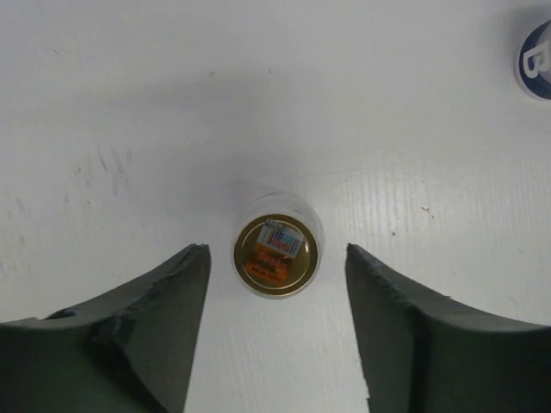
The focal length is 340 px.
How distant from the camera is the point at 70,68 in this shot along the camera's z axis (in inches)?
9.40

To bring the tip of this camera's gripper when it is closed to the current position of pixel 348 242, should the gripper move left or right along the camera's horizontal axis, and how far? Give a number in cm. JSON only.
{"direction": "right", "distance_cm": 5.1}

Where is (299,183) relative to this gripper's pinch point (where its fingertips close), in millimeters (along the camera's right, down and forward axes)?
(16, -36, 88)

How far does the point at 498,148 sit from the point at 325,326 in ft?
0.568

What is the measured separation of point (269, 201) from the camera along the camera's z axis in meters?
0.239

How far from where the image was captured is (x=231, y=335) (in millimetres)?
251

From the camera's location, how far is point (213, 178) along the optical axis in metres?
0.240

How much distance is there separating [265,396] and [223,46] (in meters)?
0.258

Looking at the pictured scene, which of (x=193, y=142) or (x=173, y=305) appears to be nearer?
(x=173, y=305)

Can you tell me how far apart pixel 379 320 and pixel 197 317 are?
6.9 centimetres

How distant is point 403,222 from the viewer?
0.777ft

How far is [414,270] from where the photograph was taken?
0.240 metres

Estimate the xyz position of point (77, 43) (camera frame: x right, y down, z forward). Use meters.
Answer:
(-0.140, -0.118, 0.237)

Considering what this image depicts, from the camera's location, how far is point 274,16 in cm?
22.8

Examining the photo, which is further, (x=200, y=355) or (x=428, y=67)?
(x=200, y=355)

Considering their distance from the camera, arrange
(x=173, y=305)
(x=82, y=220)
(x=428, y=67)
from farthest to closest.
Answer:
(x=82, y=220) > (x=428, y=67) > (x=173, y=305)

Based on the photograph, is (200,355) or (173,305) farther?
(200,355)

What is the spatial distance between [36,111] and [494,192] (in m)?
0.332

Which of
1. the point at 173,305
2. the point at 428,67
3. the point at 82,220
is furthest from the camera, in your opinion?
the point at 82,220

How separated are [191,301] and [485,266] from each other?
8.46 inches

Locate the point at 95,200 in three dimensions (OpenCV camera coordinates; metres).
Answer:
(-0.132, -0.007, 0.247)

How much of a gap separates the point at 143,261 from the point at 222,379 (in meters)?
0.108

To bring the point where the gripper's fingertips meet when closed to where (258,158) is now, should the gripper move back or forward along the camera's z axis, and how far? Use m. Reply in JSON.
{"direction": "forward", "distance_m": 0.087}

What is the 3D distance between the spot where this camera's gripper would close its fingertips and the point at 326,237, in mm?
98

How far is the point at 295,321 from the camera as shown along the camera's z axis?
0.814 feet

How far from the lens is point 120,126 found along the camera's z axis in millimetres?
241

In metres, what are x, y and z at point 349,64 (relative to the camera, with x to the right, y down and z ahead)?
(0.050, -0.098, 0.228)
